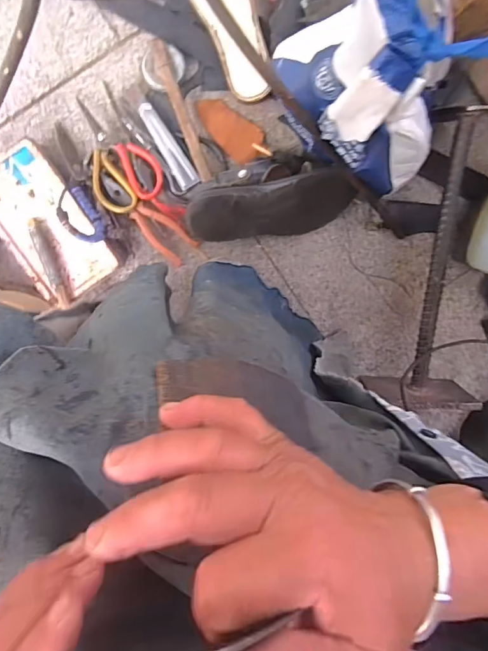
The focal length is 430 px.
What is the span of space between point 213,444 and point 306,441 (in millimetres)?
99

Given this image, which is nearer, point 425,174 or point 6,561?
point 6,561

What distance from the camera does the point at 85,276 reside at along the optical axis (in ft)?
1.956

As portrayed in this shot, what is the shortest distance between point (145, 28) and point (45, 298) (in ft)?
1.377

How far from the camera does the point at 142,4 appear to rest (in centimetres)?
54.5

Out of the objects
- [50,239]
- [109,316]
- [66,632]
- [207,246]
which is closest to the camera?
[66,632]

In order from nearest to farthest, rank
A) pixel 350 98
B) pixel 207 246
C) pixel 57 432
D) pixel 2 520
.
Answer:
pixel 57 432
pixel 2 520
pixel 350 98
pixel 207 246

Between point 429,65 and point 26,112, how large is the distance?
0.538 meters

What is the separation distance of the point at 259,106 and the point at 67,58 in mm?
291

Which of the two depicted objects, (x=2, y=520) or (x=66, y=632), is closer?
(x=66, y=632)

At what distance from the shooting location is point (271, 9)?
54.1 cm

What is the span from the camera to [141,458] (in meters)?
0.185

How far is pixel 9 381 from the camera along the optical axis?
0.794 feet

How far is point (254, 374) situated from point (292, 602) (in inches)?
5.01

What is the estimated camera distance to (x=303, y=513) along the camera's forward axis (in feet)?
0.568

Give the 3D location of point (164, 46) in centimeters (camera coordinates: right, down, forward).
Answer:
(-11.1, -39.3, 53.8)

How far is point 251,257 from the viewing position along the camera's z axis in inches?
25.53

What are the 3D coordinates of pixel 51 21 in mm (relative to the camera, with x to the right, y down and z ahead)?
(-282, -447, 550)

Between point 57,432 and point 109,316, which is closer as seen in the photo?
point 57,432

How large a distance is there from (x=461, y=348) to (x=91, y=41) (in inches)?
28.87

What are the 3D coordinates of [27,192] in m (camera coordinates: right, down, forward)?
(-0.305, -0.191, 0.564)

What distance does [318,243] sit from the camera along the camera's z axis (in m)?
0.649

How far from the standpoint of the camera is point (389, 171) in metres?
0.517
